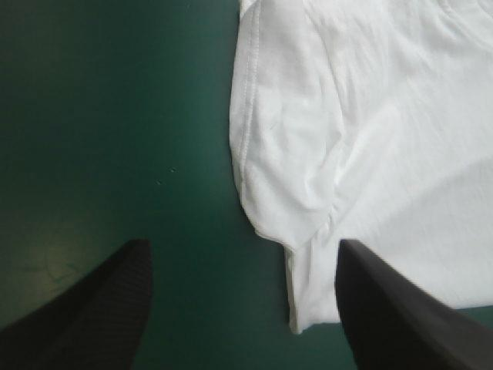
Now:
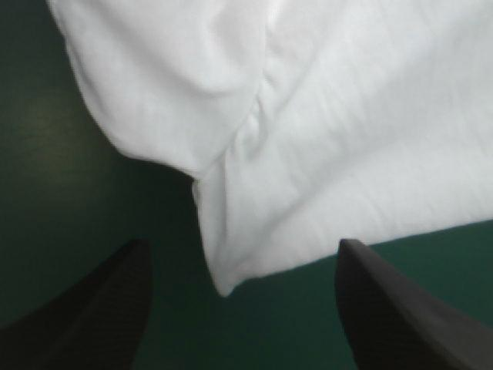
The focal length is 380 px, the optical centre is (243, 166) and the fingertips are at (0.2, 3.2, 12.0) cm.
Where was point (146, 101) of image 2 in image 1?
[277, 210]
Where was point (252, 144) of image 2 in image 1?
[325, 237]
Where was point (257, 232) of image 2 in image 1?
[322, 289]
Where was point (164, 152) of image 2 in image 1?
[282, 235]
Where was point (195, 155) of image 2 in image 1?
[296, 239]
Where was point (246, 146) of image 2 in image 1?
[322, 238]
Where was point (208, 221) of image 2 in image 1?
[297, 277]
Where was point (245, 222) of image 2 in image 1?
[317, 280]
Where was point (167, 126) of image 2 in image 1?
[285, 223]
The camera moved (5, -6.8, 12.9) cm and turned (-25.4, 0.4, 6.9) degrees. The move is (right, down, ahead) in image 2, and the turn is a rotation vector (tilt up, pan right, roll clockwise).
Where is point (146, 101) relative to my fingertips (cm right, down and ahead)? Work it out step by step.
Same point in image 1: (277, 210)
Lens distortion: small
With the camera's turn undone = (277, 210) rotated by (25.4, -0.4, -6.9) degrees = (271, 32)
Shift in x = 271 − 146 = 125 px
Pixels from centre = 271 − 243 = 28 px
Depth = (focal length × move right − pixels from centre × move ahead) / shift = (380 × 5 − 28 × 12.9) / 125 = (1900 − 361.2) / 125 = 1538.8 / 125 = 12.3 cm
Right of the camera = (x − centre x) × depth / focal length = (146 − 243) × 12.3 / 380 = -3.1 cm
Down from the camera = (y − centre y) × depth / focal length = (101 − 166) × 12.3 / 380 = -2.1 cm
From the fingertips = (right, down, depth) − fingertips = (-3.1, -2.1, 12.3) − (0.2, 3.2, 12.0) = (-3.3, -5.3, 0.3) cm
Between the fingers? no
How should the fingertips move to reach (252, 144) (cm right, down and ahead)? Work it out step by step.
Same point in image 1: (325, 237)
Lens distortion: small
With the camera's turn undone = (325, 237) rotated by (25.4, -0.4, -6.9) degrees = (322, 55)
Shift in y = 55 − 144 = -89 px
Pixels from centre = 55 − 166 = -111 px
Depth = (focal length × move down − pixels from centre × move ahead) / shift = (380 × (-6.8) − (-111) × 12.9) / (-89) = (-2584 − (-1431.9)) / (-89) = -1152.1 / (-89) = 12.9 cm
Right of the camera = (x − centre x) × depth / focal length = (252 − 243) × 12.9 / 380 = 0.3 cm
Down from the camera = (y − centre y) × depth / focal length = (144 − 166) × 12.9 / 380 = -0.7 cm
From the fingertips = (right, down, depth) − fingertips = (0.3, -0.7, 12.9) − (0.2, 3.2, 12.0) = (0.1, -3.9, 0.9) cm
Between the fingers? no
